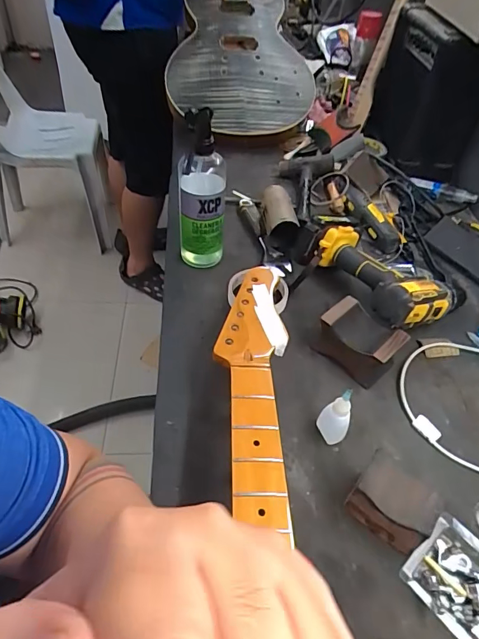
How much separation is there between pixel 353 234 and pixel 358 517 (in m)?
0.39

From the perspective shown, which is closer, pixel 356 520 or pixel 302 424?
pixel 356 520

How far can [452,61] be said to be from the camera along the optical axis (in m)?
0.78

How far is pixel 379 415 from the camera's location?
51.2 cm

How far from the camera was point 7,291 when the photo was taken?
62.59 inches

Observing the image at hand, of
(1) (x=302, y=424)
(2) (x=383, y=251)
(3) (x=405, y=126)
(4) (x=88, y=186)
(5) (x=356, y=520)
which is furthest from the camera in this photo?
(4) (x=88, y=186)

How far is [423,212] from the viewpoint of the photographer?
2.749 feet

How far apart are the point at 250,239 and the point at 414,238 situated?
0.30m

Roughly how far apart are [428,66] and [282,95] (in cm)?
30.1

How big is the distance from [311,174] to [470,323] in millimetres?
437

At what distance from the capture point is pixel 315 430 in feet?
1.63

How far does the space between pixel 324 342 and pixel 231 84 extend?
26.43 inches

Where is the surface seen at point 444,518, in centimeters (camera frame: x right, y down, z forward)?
(20.0, 19.5, 42.3)

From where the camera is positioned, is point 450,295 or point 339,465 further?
point 450,295

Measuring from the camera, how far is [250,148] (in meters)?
0.96

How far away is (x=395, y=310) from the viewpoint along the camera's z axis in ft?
1.76

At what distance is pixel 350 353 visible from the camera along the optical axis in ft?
1.74

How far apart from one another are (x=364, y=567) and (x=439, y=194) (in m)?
0.73

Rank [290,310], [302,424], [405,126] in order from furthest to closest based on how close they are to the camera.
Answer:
[405,126]
[290,310]
[302,424]

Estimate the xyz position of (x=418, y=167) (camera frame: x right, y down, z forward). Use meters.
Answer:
(0.371, -0.315, 0.897)

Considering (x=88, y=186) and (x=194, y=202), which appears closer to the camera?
(x=194, y=202)

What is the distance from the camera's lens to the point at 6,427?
1.017 ft

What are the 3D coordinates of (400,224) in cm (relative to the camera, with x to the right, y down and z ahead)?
(30.0, -17.7, 80.2)
